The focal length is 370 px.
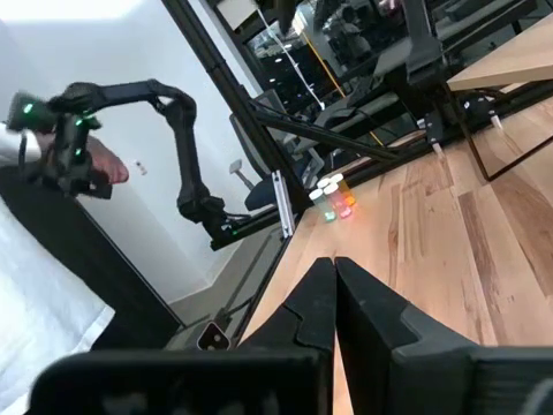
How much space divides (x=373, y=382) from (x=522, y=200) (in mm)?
428

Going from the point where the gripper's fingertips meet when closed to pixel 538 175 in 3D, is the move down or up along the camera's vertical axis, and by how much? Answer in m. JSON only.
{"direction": "up", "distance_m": 0.056}

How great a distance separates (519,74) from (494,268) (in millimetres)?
181

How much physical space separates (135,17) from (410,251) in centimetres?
295.5

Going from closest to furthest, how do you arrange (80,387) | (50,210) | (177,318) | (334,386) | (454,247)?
(80,387)
(334,386)
(454,247)
(50,210)
(177,318)

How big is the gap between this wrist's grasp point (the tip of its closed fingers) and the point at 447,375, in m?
0.069

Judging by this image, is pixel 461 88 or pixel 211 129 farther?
pixel 211 129

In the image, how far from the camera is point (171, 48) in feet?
9.481

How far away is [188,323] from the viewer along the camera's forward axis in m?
2.886

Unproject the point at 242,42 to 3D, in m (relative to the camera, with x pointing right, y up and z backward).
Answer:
(-0.322, 1.604, -3.643)

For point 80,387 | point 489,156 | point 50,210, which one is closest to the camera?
point 80,387

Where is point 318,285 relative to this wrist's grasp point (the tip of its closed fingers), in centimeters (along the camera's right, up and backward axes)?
(-0.9, 0.1, 2.5)

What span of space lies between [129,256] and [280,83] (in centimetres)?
211.8

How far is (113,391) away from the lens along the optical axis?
3.7 cm

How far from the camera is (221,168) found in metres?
3.072

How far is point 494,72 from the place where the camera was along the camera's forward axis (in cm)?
36.0

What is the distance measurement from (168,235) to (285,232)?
7.875 feet

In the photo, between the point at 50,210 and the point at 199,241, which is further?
the point at 199,241

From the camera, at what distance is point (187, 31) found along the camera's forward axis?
0.718 meters

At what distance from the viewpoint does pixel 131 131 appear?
2849mm

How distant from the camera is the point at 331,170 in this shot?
0.879 metres

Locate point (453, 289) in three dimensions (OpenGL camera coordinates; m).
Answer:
(0.172, -0.080, -0.351)

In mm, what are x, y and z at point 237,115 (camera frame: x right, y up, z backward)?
(-77, 186, -768)

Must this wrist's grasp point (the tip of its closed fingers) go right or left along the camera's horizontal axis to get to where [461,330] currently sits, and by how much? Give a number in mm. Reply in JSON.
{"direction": "right", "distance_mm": 139}

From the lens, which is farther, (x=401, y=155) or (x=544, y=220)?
(x=401, y=155)

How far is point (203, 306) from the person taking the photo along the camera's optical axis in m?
2.991

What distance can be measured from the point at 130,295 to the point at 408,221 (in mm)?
2501
